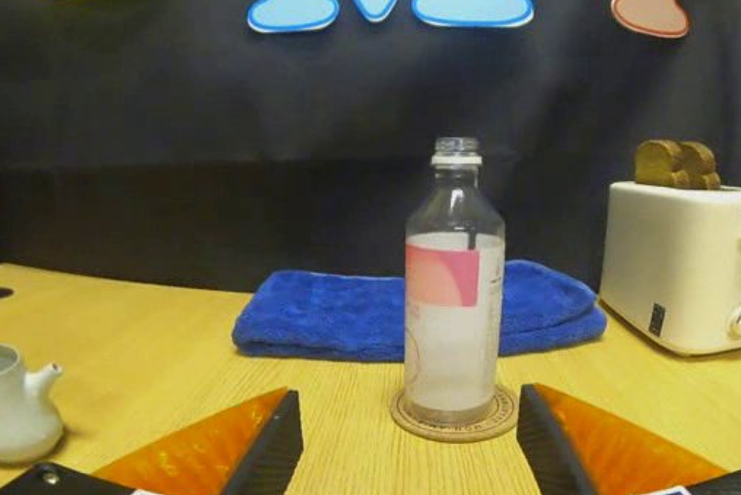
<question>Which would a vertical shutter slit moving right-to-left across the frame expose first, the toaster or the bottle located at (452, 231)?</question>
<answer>the toaster</answer>
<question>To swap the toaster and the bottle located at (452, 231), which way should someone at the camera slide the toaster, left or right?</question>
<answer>left</answer>
